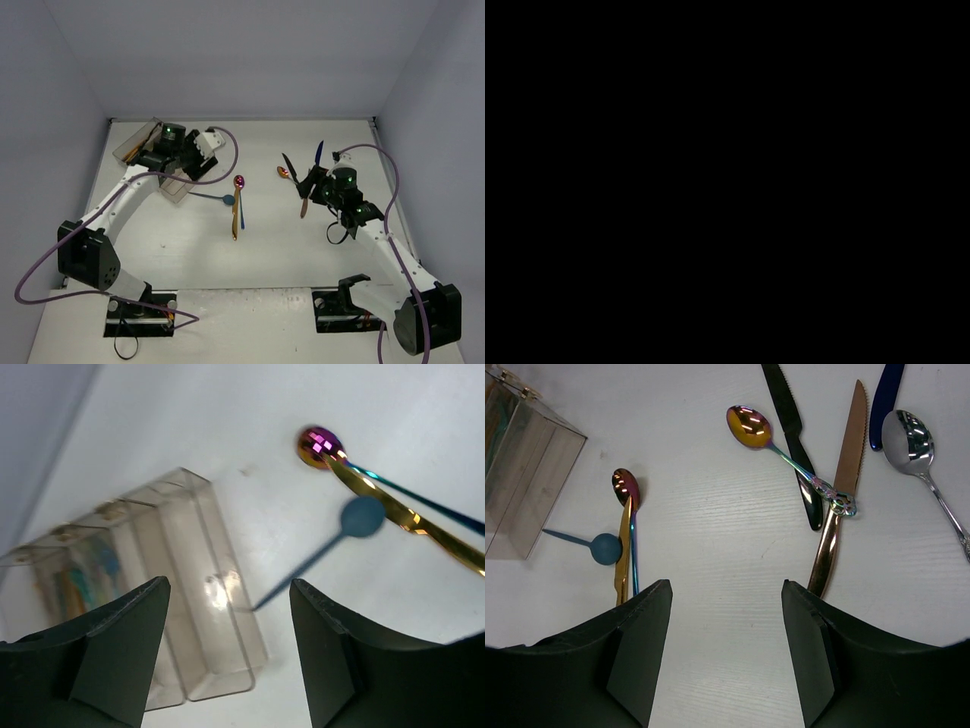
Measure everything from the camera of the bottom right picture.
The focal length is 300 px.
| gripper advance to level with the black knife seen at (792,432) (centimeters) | 18.9 |
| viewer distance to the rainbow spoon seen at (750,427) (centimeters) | 29.6 |
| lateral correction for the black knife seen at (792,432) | right |
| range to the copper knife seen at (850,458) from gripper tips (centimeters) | 18.5 |
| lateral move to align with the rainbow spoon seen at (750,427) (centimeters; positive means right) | +2.4 |
